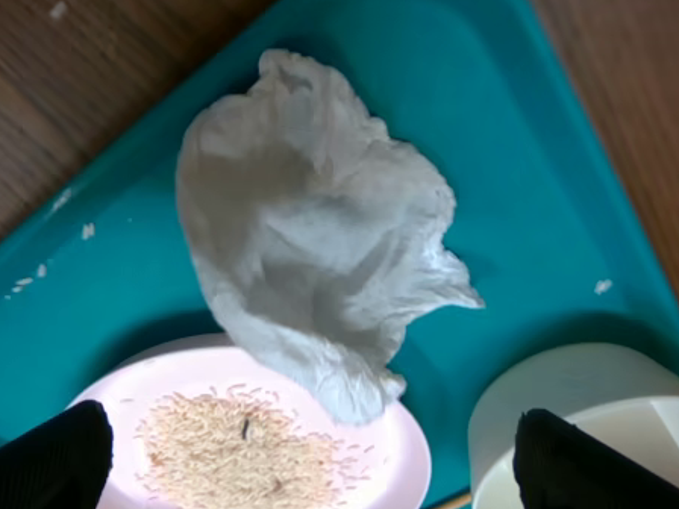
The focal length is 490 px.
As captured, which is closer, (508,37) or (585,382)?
(508,37)

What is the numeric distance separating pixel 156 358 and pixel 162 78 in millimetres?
108

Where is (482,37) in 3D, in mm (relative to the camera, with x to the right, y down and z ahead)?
(46, -71, 161)

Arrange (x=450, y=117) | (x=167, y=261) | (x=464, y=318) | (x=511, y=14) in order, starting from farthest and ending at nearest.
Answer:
(x=464, y=318) > (x=167, y=261) > (x=450, y=117) > (x=511, y=14)

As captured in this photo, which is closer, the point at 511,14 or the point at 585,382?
the point at 511,14

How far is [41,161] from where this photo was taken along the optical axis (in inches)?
6.89

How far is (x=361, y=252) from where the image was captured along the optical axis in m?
0.191

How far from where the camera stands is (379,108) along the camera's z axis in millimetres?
173

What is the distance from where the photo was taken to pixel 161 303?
0.209 meters

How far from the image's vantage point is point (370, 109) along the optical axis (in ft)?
0.566

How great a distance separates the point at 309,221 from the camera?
0.181 metres

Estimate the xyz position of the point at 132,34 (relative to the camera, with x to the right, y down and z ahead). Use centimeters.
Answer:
(-6.8, -7.2, 15.7)

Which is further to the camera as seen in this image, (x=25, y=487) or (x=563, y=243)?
(x=563, y=243)

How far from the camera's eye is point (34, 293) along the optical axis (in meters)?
0.200

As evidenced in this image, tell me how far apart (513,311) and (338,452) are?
11.3 centimetres

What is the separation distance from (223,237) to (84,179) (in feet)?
0.180

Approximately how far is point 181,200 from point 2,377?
149 millimetres

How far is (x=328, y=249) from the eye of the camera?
0.620ft

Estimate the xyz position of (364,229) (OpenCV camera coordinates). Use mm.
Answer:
(9, -9, 187)

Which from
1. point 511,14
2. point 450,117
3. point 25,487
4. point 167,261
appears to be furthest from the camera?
point 167,261

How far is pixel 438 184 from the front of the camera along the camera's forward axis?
0.184 meters

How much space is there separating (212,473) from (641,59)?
0.259 meters

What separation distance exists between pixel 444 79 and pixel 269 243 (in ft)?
0.273
